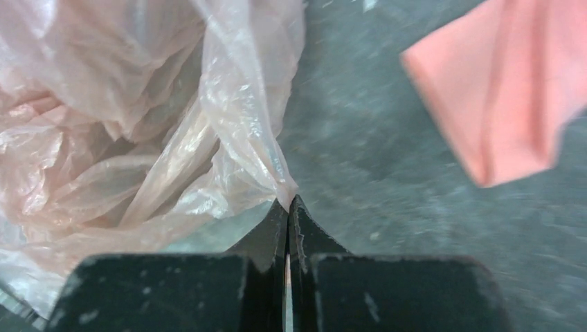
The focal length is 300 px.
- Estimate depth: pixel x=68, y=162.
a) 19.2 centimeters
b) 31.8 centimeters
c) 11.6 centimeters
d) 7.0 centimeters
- a
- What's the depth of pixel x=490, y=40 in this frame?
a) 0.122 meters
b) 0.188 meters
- b
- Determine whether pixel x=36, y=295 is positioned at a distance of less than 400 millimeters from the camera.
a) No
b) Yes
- b
